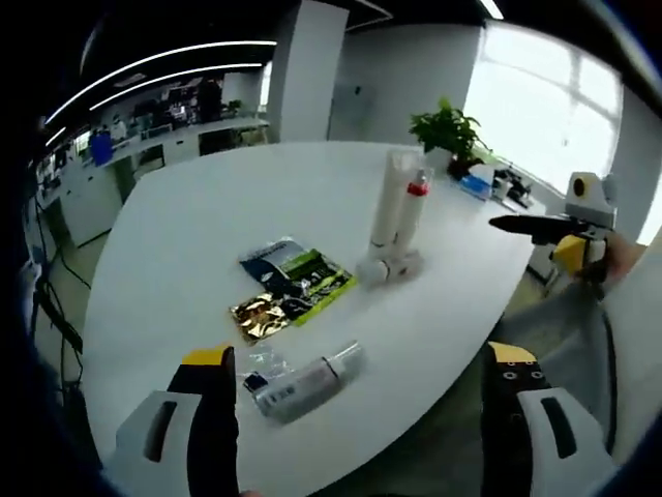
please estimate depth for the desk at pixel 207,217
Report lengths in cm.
About 39.4 cm.
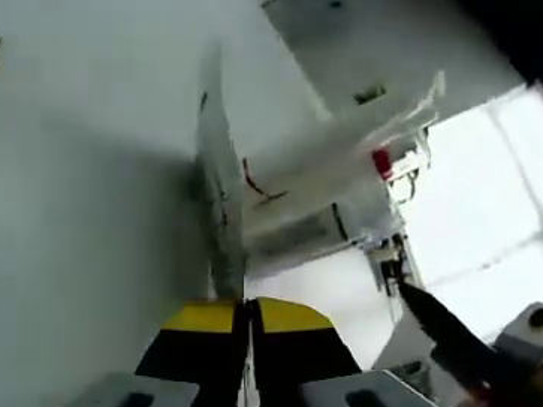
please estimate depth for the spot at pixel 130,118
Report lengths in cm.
About 17.4 cm.
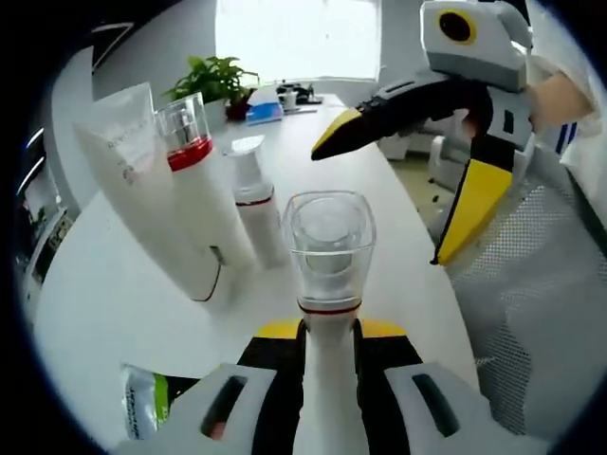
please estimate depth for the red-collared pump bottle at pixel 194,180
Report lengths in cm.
About 11.1 cm.
